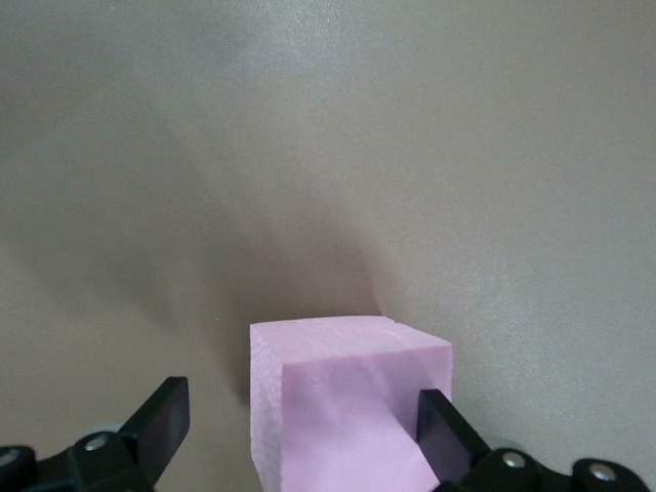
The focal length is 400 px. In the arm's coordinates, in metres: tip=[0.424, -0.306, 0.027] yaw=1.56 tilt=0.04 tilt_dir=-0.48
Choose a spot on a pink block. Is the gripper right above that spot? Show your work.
Pink block: pixel (338, 381)
Spot straight below the gripper: (306, 400)
Error right in the picture ≈ 0.014 m
Error up in the picture ≈ 0.021 m
Picture right, in the arm's axes = (cos(yaw), sin(yaw)) = (cos(1.56), sin(1.56)) = (0.011, 1.000)
Picture up, in the arm's axes = (-sin(yaw), cos(yaw)) = (-1.000, 0.011)
Move = error right * picture right + error up * picture up = 0.014 * (0.011, 1.000) + 0.021 * (-1.000, 0.011) = (-0.021, 0.014) m
New position = tip + move = (0.424, -0.306) + (-0.021, 0.014) = (0.403, -0.292) m
Distance to move = sqrt((-0.021)^2 + 0.014^2) = 0.025 m
Lined up (within 0.02 m)? 0.025 >= 0.02, so no
